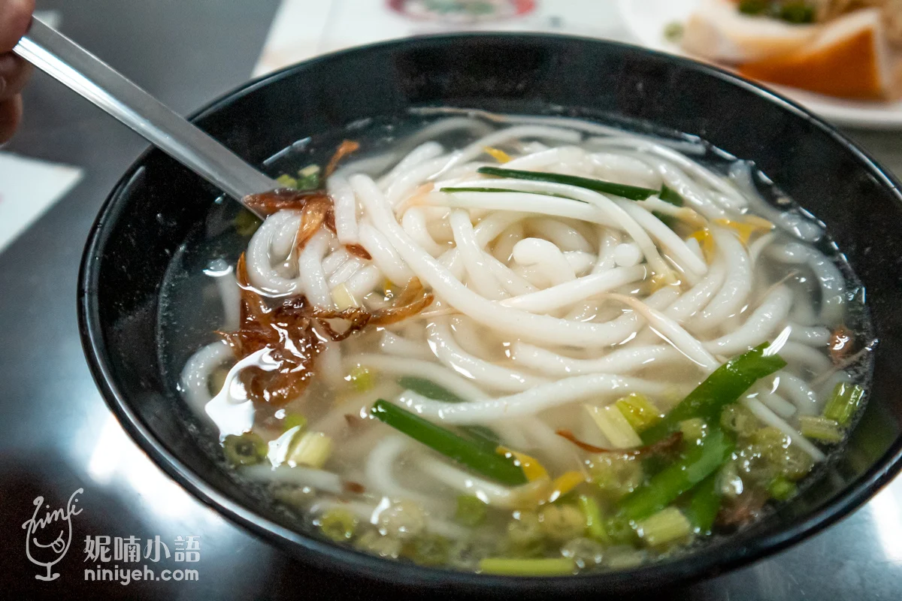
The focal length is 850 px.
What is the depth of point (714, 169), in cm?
23.7
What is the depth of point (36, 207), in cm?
25.6
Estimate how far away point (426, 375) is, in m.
0.18
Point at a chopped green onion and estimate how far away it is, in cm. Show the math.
Pixel: (573, 181)
Edge pixels: (479, 168), (655, 194)
Apparent span = √((655 - 479)² + (194 - 168)²) = 178 px
Real span ≈ 4.3 cm
Depth = focal length · real span / apparent span = 850 · 4.3 / 178 = 20.5 cm
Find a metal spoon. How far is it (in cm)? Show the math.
Pixel: (139, 111)
Edge pixels: (25, 35), (267, 190)
Apparent span = √((267 - 25)² + (190 - 35)²) = 287 px
Real span ≈ 6.6 cm
Depth = focal length · real span / apparent span = 850 · 6.6 / 287 = 19.5 cm
